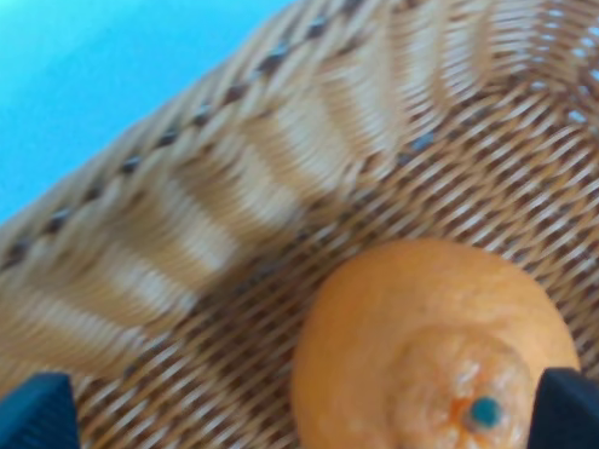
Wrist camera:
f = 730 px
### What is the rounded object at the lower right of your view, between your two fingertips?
An orange fruit with a knobbly top

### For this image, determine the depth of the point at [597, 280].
around 25.4 centimetres

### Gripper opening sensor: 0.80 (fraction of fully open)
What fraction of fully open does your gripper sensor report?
0.80 of fully open

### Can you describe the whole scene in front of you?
I am looking down into a tan woven basket with an orange, round fruit in it that has a bumpy knob and a small teal spot on top. A bright blue surface shows beyond the basket's rim at the upper left. My two dark fingertips are visible at the bottom corners.

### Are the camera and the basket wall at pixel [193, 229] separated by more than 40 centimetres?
no

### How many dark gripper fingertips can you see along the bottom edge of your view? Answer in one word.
Two

